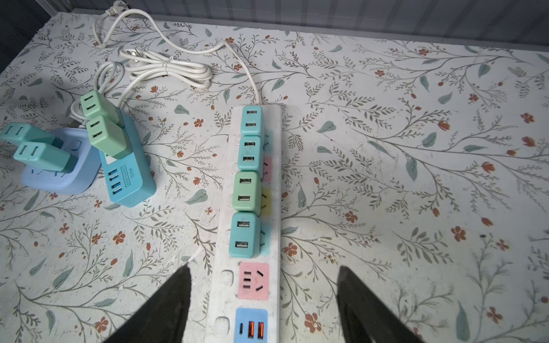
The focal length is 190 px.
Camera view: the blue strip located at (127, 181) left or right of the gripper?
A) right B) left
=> B)
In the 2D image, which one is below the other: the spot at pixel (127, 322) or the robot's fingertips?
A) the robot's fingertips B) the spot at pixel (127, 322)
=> B)
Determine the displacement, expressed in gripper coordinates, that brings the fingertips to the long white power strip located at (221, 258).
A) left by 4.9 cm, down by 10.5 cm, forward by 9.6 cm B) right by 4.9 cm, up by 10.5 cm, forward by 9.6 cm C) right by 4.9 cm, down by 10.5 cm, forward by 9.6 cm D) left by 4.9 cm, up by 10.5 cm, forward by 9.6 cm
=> A)
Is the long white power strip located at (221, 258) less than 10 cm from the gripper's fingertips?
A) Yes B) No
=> B)
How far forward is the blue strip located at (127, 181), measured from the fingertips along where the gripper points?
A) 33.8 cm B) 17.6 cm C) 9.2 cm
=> B)
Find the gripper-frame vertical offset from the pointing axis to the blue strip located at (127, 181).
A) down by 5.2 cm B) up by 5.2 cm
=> A)
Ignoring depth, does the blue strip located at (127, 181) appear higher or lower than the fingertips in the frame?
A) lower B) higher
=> B)
